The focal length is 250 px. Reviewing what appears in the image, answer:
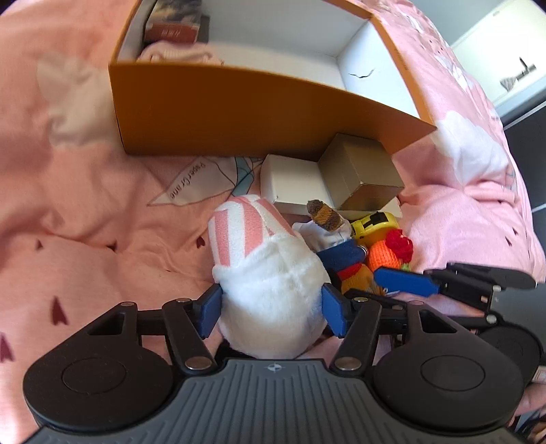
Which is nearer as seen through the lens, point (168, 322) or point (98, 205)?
point (168, 322)

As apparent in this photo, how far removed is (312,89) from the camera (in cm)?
15.5

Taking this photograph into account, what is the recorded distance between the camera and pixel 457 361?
0.051 meters

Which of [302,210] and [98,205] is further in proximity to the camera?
[302,210]

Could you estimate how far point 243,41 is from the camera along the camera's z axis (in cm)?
28.4

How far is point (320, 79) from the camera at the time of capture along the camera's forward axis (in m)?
0.323

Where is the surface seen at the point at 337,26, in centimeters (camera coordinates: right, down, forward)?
(9.3, -29.7, 28.1)

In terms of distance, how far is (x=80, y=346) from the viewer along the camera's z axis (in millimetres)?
53

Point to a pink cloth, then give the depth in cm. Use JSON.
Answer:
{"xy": [177, 54], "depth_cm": 17.8}

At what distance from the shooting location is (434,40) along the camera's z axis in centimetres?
74.1

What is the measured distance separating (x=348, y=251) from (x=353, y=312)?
12.2cm

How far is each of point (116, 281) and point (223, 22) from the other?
13.32 inches

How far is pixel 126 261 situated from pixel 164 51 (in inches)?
7.38

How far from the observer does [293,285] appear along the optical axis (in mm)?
131

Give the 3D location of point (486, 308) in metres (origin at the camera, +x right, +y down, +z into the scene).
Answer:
(0.148, 0.056, 0.125)

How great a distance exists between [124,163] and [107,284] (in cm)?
10.3

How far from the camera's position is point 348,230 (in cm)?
21.6

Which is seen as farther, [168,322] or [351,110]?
[351,110]
